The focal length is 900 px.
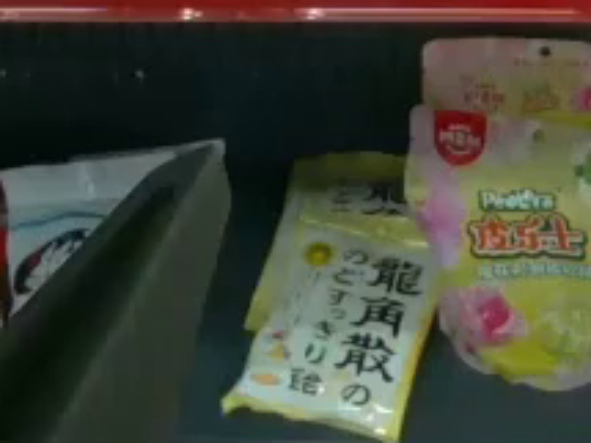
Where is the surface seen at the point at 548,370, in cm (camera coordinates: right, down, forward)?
(18.3, 10.9, 63.5)

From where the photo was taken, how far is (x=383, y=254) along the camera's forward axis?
731 millimetres

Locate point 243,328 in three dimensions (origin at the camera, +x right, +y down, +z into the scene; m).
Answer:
(-0.038, 0.085, 0.736)

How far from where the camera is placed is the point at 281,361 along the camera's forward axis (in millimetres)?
682

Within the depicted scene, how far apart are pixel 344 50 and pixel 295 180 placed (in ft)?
0.413

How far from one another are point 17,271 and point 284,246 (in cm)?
20.4

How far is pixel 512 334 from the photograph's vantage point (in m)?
0.623

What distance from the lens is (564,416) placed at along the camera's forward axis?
0.630 m

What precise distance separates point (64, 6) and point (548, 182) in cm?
31.7

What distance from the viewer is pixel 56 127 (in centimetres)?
88.9

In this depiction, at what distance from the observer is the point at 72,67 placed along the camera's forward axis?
2.742 feet

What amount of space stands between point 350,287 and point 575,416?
0.661 ft

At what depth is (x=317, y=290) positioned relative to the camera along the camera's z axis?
2.352 ft

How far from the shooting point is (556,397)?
2.102 ft

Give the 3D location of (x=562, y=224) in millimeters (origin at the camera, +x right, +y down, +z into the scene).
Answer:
(172, 2, 562)

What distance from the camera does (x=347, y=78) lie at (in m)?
0.784
